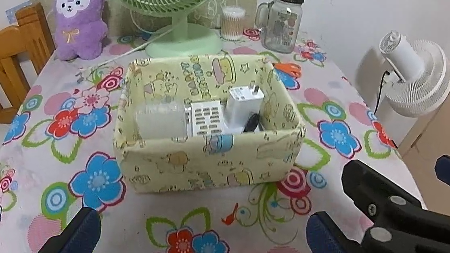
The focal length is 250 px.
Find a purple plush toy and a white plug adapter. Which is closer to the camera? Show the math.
Purple plush toy: at (79, 15), depth ≈ 44.7 cm
White plug adapter: at (243, 102), depth ≈ 32.7 cm
Depths: 32.7 < 44.7
Closer: white plug adapter
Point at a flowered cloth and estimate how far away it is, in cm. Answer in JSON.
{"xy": [126, 243], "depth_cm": 25.7}
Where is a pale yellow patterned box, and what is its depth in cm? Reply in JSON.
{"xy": [211, 163], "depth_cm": 25.4}
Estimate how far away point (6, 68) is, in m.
0.552
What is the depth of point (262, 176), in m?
0.290
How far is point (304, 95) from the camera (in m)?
0.435
